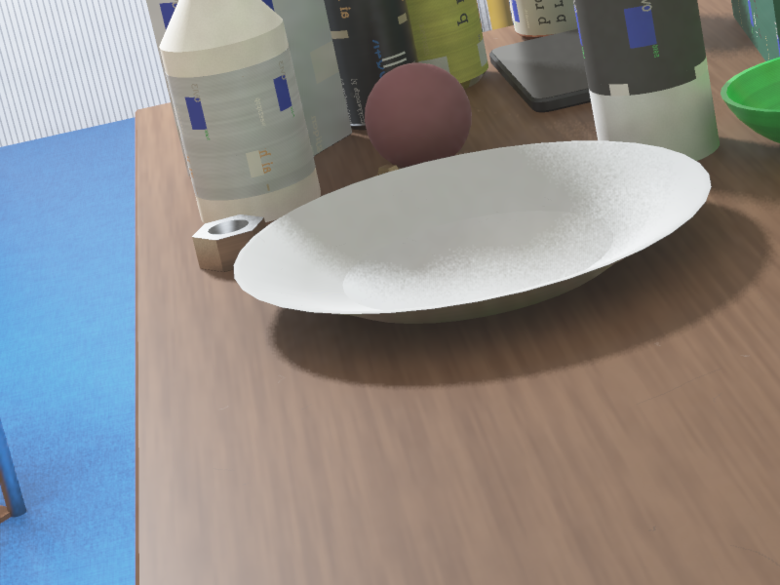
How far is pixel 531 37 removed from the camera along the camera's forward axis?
1.382 m

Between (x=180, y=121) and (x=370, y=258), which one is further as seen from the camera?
(x=180, y=121)

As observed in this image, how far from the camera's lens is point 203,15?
3.626 ft

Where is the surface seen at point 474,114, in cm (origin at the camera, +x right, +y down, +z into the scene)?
(4.8, -10.2, 124.8)

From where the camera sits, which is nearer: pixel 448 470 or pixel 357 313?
pixel 448 470

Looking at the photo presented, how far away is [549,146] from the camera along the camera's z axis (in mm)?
1076

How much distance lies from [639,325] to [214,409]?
0.581ft

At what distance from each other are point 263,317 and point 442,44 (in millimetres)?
347

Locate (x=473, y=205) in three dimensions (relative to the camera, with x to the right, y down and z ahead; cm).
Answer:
(4.1, -4.2, 106.1)

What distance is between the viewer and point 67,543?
2.345 meters

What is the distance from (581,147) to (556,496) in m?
0.345

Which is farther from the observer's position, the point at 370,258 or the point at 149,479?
the point at 370,258

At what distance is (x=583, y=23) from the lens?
1072 millimetres

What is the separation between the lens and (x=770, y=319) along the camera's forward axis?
0.866 m

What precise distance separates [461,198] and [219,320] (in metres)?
0.144

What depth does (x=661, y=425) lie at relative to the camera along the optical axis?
791 millimetres

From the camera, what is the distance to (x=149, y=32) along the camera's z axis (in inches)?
161.12
